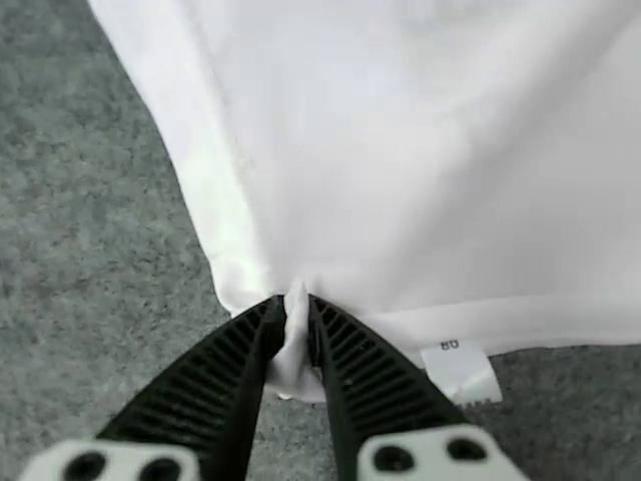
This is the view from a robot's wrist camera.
The surface at 480,298 is at a depth of 13.9 centimeters.
The real-world distance between the surface at 382,187 and the surface at 375,62 is approximately 3.3 centimeters.
Taking depth into account, the surface at 581,261 and the surface at 90,165 are 14.4 centimeters apart.
The estimated depth of the surface at 382,187 from the camera is 12.8 centimeters.
